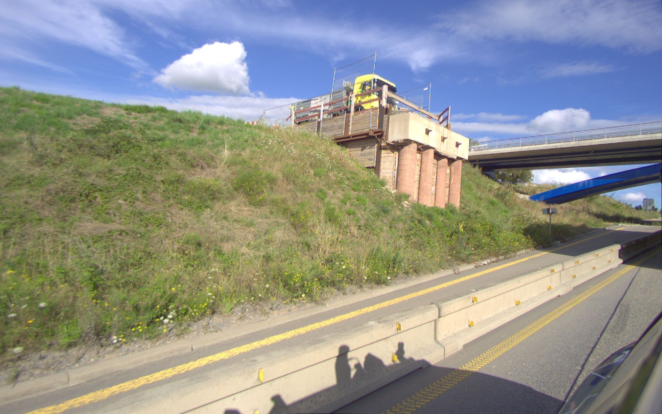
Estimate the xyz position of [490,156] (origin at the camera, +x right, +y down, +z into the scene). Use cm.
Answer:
(2012, -554, 4212)

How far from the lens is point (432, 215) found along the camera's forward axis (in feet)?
50.7

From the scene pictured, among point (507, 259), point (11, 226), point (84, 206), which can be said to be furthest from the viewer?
point (507, 259)

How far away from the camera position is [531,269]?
8.07 m

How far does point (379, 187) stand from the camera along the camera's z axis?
15.7 m

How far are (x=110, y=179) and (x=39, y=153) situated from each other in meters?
1.99

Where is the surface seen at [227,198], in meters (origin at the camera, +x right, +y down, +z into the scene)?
(-2.92, -0.13, 10.12)

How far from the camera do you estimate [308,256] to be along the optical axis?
833 centimetres

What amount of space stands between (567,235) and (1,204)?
19300mm

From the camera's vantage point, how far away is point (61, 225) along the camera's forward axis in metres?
6.52

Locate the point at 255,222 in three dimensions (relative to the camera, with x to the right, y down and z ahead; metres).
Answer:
(-1.94, 0.51, 9.30)

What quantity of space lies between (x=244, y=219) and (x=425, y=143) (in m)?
11.1

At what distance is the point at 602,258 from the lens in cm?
793

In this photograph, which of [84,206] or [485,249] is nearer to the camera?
[84,206]

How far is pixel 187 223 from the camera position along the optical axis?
8.42 metres

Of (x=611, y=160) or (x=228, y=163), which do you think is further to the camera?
(x=611, y=160)

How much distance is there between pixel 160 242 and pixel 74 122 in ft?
24.9

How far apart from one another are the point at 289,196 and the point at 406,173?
7806 millimetres

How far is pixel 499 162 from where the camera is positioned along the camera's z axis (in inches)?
1681

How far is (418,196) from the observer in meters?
17.4

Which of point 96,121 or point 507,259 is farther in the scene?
point 96,121

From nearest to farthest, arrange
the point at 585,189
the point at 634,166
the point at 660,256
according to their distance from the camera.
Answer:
the point at 660,256, the point at 634,166, the point at 585,189

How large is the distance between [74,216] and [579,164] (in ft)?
161
